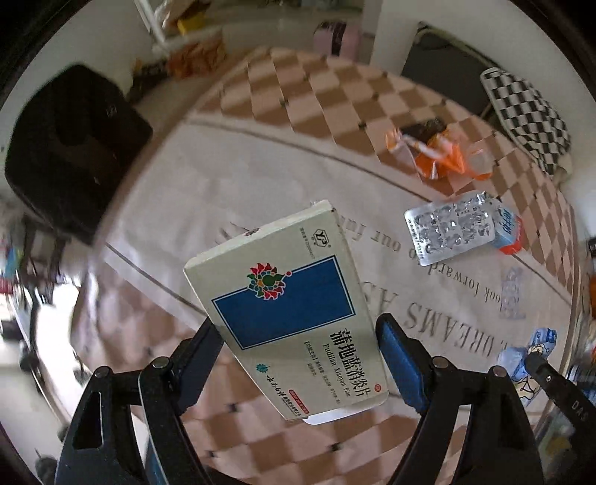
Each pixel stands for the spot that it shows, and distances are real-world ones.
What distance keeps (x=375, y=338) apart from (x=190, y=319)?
0.643 feet

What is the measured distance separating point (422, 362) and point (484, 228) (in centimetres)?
25.0

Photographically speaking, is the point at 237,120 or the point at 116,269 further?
the point at 237,120

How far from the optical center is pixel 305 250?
0.299 feet

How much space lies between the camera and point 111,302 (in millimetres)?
226

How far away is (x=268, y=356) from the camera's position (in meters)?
0.11

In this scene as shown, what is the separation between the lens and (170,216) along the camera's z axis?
250 millimetres

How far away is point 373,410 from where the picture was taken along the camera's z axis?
19.1 centimetres

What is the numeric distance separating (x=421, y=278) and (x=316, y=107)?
10.60 inches

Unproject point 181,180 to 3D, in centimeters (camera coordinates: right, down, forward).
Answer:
(-15.5, -9.7, 26.1)

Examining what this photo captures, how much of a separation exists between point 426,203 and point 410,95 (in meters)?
0.22

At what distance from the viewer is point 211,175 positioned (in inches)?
10.27

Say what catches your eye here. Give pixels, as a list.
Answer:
- black bag (71, 149)
- checkered cushion (529, 119)

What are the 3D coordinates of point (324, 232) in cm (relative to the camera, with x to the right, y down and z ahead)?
(1.0, -0.8, 8.9)

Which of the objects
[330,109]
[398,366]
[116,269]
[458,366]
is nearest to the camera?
[398,366]

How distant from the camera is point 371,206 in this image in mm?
243

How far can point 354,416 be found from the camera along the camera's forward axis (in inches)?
7.52

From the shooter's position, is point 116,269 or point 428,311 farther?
point 116,269
